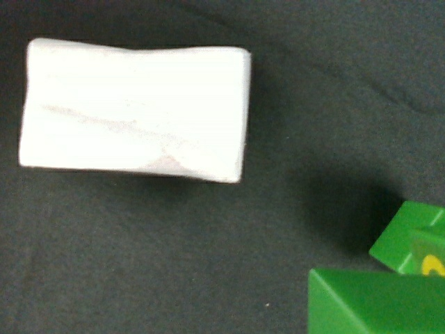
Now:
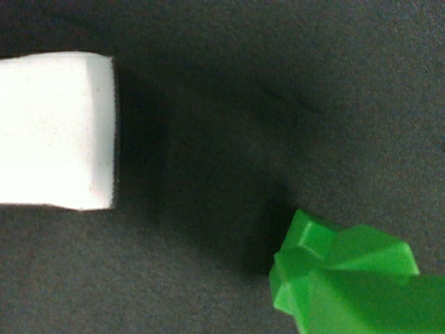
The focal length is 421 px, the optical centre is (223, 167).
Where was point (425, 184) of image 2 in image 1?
out of view
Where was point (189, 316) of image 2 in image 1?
[294, 281]
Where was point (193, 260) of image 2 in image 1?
[300, 233]
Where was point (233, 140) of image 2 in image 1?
[343, 131]
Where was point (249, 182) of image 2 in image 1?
[355, 169]
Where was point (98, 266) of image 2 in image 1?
[218, 232]
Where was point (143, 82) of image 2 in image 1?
[267, 76]
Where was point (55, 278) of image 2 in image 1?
[180, 239]
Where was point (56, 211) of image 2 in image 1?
[185, 182]
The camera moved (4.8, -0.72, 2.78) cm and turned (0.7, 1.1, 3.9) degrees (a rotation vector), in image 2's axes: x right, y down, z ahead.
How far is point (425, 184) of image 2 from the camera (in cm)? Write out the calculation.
Same point in image 1: out of view, so can't triangulate
Depth ≈ 17.5 cm
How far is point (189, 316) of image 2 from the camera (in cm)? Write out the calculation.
Same point in image 1: (294, 281)
Lens distortion: small
Without the rotation = (294, 281) rotated by (-0.7, -1.1, -3.9) degrees = (294, 281)
Parallax in x = 294 − 189 = 105 px
Pixels from centre = 294 − 223 = 71 px
Depth = (focal length × move right − pixels from centre × move ahead) ÷ parallax = (421 × 4.8 − 71 × 2.78) ÷ 105 = (2020.8 − 197.38) ÷ 105 = 1823.42 ÷ 105 = 17.4 cm
